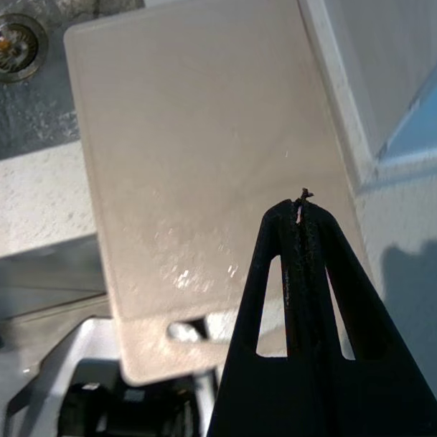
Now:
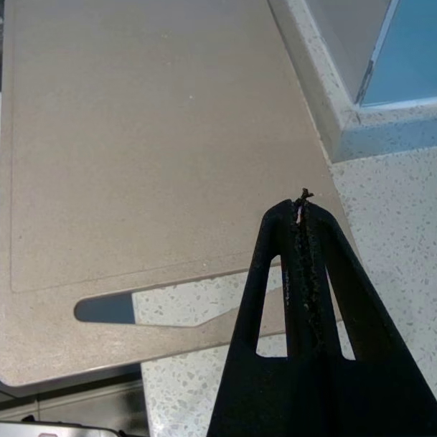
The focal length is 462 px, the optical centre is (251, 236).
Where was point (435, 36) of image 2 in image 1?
out of view
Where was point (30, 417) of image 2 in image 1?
hidden
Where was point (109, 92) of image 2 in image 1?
[168, 137]
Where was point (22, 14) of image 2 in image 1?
[81, 53]
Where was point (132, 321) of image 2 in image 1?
[207, 335]
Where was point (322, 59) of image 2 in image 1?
[350, 108]
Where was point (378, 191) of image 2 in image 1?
[393, 219]
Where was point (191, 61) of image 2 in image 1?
[235, 96]
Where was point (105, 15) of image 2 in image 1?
[154, 48]
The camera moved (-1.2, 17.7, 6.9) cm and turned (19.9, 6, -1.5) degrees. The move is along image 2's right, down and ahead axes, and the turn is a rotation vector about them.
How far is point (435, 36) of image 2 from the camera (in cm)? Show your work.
Same point in image 1: out of view, so can't triangulate
Estimated depth ≈ 29.8 cm
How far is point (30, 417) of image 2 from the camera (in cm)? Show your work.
Same point in image 1: hidden, so can't triangulate
Estimated depth ≈ 96.5 cm
